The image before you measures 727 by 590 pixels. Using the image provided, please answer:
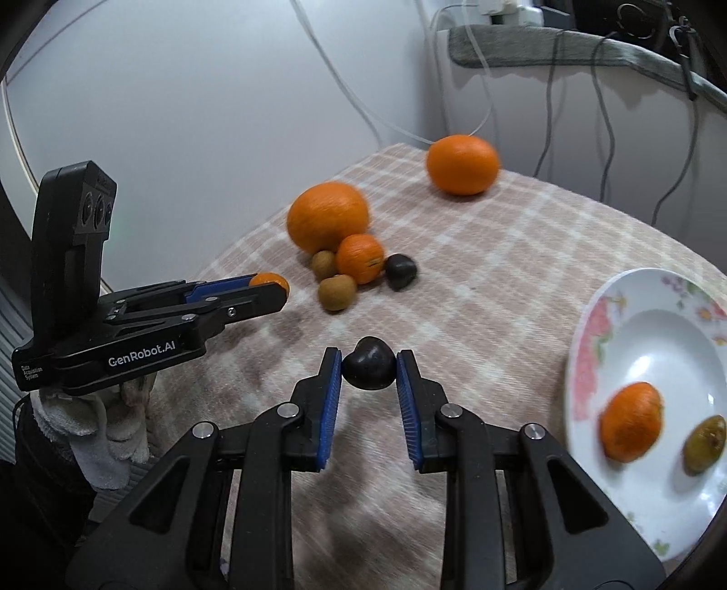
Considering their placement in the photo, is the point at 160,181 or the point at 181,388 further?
the point at 160,181

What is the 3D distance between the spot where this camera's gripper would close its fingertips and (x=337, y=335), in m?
0.061

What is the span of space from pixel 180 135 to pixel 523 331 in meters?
0.363

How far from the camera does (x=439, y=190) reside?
0.283 metres

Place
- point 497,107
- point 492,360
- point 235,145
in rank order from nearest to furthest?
point 492,360 < point 235,145 < point 497,107

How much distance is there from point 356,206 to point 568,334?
182 mm

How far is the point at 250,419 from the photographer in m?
0.155

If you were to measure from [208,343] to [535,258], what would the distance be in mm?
279

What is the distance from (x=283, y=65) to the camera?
0.255 meters

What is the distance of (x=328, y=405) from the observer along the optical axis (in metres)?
0.084

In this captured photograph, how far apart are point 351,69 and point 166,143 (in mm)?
269

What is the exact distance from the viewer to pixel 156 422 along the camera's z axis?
0.543 ft

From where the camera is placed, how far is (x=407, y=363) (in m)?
0.108

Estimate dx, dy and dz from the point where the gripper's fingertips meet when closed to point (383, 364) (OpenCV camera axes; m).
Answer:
(0.006, -0.004, -0.014)

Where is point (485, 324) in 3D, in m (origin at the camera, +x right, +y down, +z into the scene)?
(0.075, 0.023, 0.165)

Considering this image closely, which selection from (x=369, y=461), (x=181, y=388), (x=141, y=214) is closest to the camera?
(x=369, y=461)

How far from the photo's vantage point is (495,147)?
1.443ft

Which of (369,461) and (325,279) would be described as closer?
(369,461)

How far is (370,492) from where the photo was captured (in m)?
0.113

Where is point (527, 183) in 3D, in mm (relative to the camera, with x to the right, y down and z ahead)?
(177, -113, 254)

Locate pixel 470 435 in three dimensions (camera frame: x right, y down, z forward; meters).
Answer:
(0.029, 0.041, 0.066)

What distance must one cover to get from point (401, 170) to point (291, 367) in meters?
0.275

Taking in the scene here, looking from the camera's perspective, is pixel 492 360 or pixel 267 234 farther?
pixel 267 234

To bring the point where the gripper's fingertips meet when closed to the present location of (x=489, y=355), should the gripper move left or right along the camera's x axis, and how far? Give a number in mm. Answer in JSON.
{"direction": "right", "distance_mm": 72}

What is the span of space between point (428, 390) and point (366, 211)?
0.563ft

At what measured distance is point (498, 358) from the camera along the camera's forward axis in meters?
0.147

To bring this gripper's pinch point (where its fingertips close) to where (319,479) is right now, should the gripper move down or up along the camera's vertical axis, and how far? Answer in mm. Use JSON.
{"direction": "down", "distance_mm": 66}
